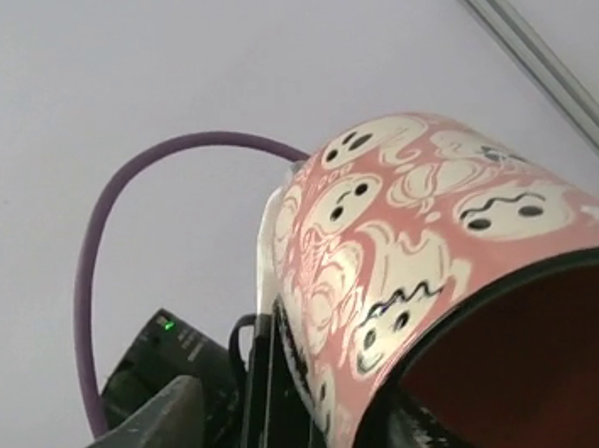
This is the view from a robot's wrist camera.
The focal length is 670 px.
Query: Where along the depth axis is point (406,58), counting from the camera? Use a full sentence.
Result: Point (406,58) appears at a camera distance of 0.847 m.
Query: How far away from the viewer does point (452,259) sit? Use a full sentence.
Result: Seen from the camera, point (452,259) lies at a depth of 0.126 m.
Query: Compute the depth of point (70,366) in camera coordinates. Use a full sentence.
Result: Relative to the camera, point (70,366) sits at a depth of 0.738 m.
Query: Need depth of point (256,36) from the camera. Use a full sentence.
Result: Along the camera's viewing axis, point (256,36) is 0.812 m out.
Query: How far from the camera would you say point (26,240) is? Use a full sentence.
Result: In this image, the depth of point (26,240) is roughly 0.740 m.
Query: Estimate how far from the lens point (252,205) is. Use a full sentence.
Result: Point (252,205) has a depth from the camera of 0.794 m.
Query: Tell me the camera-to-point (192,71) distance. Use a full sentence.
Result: Along the camera's viewing axis, point (192,71) is 0.793 m out.
